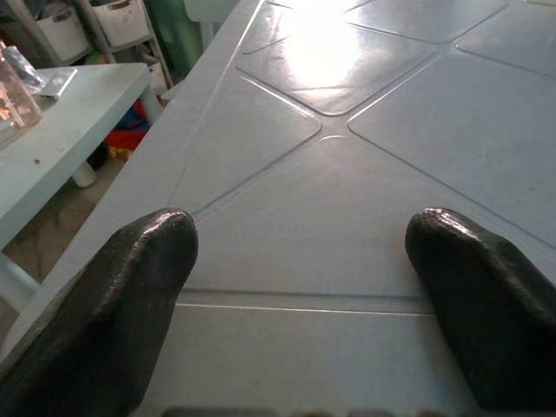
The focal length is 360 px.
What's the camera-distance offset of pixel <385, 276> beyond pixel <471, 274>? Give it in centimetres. Just about 2.7 cm.
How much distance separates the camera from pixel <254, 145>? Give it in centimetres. About 15.3 cm from the camera.
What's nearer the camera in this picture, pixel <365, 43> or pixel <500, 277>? Pixel <500, 277>, I think.
